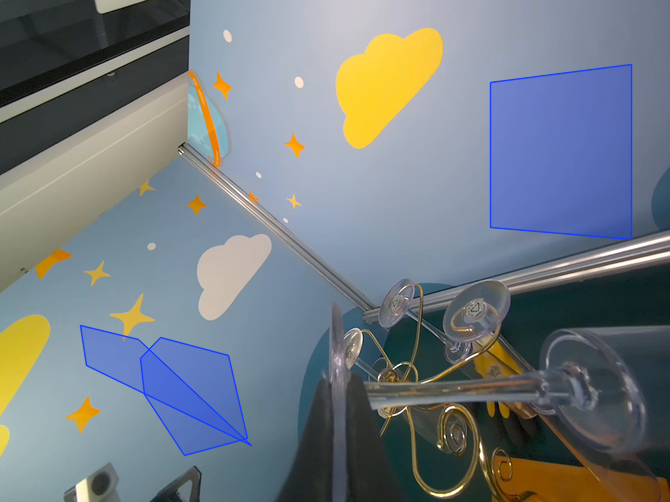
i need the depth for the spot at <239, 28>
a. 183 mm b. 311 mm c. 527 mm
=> c
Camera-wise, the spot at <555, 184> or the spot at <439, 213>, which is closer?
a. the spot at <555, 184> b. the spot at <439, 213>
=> a
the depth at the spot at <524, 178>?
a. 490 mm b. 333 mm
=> a
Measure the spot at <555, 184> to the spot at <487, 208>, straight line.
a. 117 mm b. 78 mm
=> a
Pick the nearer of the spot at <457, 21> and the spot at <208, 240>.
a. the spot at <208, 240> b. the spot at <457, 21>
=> b
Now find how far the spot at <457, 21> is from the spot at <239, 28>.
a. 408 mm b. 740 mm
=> a
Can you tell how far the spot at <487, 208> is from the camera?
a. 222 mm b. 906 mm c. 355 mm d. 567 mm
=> d
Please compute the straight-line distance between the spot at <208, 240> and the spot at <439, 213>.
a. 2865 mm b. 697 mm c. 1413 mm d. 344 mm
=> b
